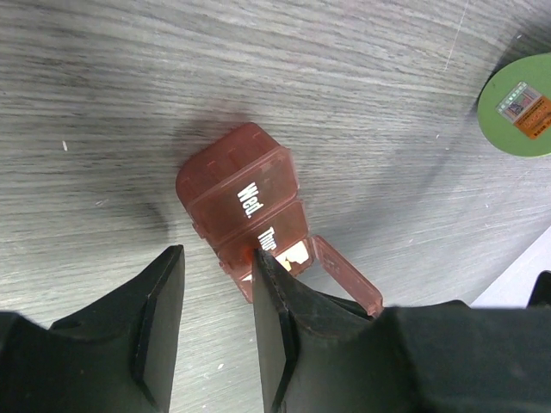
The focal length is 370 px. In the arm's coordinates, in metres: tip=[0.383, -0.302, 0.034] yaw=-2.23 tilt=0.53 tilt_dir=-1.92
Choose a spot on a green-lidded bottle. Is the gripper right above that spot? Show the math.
Green-lidded bottle: pixel (533, 99)
Going straight down, the gripper lands at: (214, 252)
Error right in the picture ≈ 0.170 m
Error up in the picture ≈ 0.035 m
Picture right, in the arm's axes = (cos(yaw), sin(yaw)) = (cos(-2.23), sin(-2.23)) = (-0.612, -0.790)
Picture up, in the arm's axes = (-sin(yaw), cos(yaw)) = (0.790, -0.612)
Move = error right × picture right + error up × picture up = 0.170 × (-0.612, -0.790) + 0.035 × (0.790, -0.612) = (-0.076, -0.156) m
New position = tip + move = (0.383, -0.302) + (-0.076, -0.156) = (0.307, -0.458) m
Distance to move = √((-0.076)² + (-0.156)²) = 0.174 m
Lined up (within 0.02 m)? 0.174 ≥ 0.02, so no
